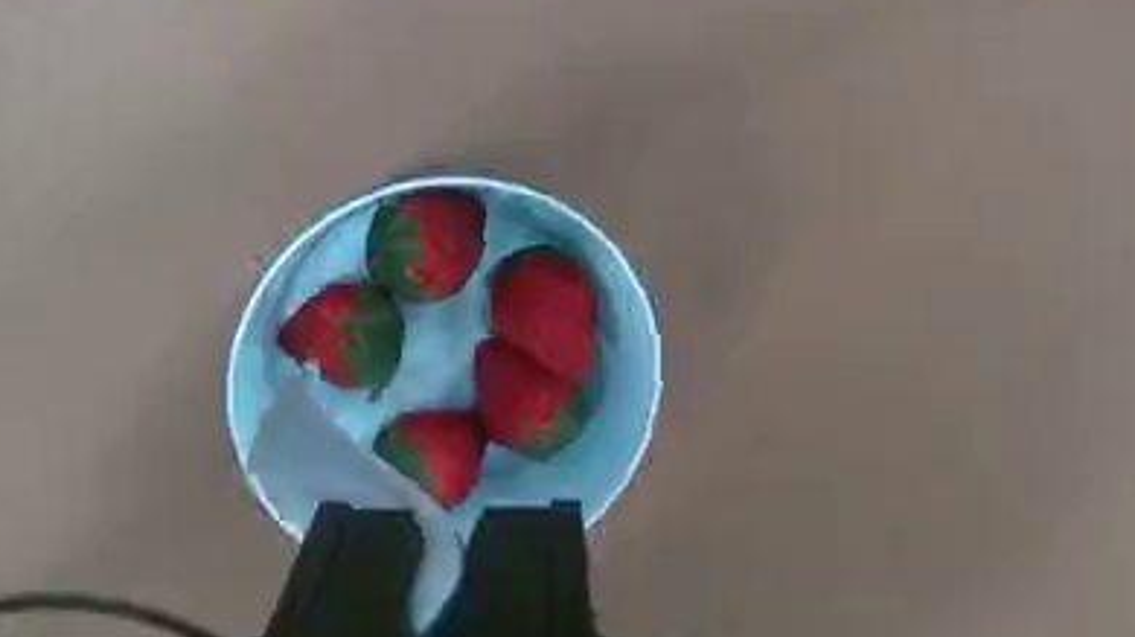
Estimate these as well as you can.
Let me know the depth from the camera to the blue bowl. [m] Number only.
0.330
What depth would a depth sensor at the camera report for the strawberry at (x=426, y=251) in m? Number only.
0.313
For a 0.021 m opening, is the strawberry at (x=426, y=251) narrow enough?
no
